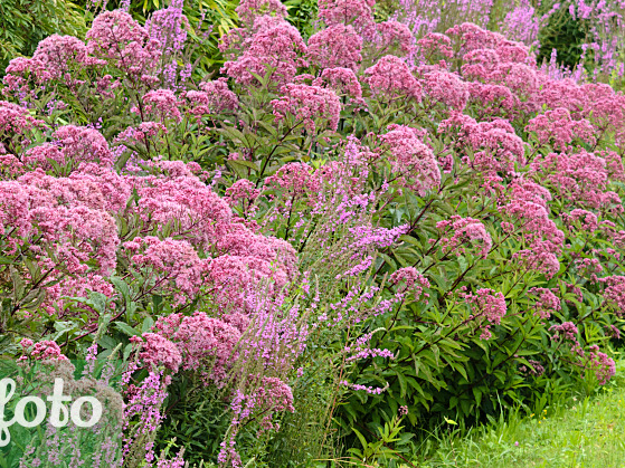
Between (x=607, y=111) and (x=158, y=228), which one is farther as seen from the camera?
(x=607, y=111)

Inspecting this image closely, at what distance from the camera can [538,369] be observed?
5293 millimetres

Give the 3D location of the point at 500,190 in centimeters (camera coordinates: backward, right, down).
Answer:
(-532, 87, -20)

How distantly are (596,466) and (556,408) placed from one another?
0.78 metres

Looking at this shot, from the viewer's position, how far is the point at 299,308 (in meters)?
4.29

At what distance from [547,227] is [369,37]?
5.17 feet

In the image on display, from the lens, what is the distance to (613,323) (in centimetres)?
599

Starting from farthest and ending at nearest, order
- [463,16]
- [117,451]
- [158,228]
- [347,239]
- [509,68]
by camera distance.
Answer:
1. [463,16]
2. [509,68]
3. [347,239]
4. [158,228]
5. [117,451]

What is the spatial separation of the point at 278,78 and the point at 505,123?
3.58 ft

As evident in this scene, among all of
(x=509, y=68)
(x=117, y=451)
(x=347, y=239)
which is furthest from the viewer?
(x=509, y=68)

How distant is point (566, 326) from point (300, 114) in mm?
1635

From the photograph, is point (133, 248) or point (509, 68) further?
point (509, 68)

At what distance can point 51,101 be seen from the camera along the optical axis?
16.8ft

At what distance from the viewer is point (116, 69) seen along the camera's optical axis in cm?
531

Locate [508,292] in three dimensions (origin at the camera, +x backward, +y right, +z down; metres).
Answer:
(-5.08, 0.86, 0.26)

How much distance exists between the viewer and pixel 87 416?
318cm

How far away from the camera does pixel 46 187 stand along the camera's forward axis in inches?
142

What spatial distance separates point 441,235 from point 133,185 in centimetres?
157

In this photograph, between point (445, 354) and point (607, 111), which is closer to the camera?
point (445, 354)

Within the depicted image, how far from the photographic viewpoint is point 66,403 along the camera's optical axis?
3142mm

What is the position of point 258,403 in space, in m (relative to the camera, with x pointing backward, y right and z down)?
(-3.62, -0.17, 0.54)

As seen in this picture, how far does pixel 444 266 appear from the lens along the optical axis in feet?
16.3

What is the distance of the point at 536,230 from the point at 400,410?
1.00m
